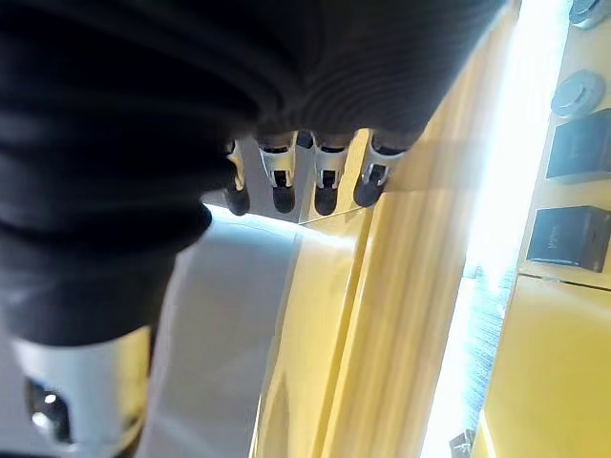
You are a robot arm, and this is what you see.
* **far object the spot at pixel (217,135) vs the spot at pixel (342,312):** the spot at pixel (342,312)
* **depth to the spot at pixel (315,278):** 23.1cm
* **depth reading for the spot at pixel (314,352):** 20.0cm
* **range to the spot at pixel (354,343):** 14.7cm
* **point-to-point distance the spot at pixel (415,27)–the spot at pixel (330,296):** 16.4cm
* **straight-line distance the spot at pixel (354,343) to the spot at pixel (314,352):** 6.0cm
